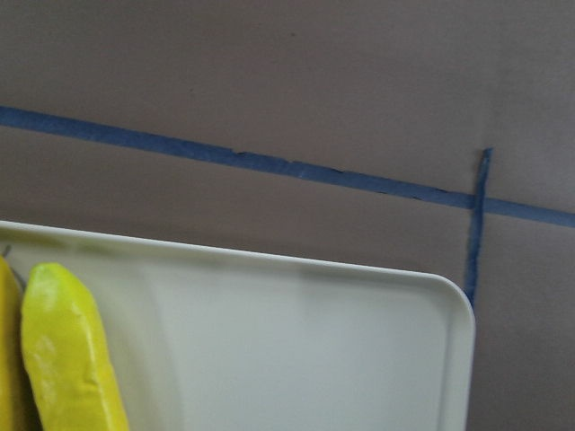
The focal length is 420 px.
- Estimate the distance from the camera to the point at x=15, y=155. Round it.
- 8 inches
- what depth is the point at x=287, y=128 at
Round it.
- 10 inches
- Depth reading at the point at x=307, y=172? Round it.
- 10 inches
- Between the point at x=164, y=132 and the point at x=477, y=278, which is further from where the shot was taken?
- The point at x=477, y=278
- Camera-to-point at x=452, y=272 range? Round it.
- 11 inches
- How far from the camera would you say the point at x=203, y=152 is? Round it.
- 9 inches
